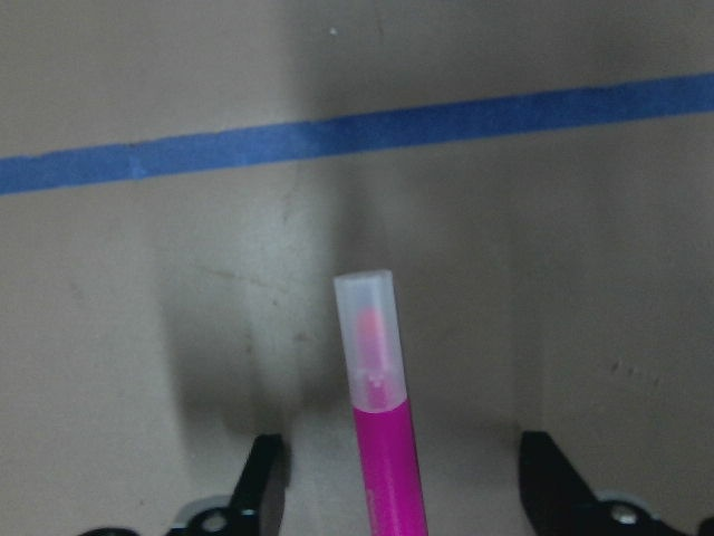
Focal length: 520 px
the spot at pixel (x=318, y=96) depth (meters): 0.14
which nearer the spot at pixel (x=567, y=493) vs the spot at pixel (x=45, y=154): spot at pixel (x=567, y=493)
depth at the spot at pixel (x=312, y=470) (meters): 0.15
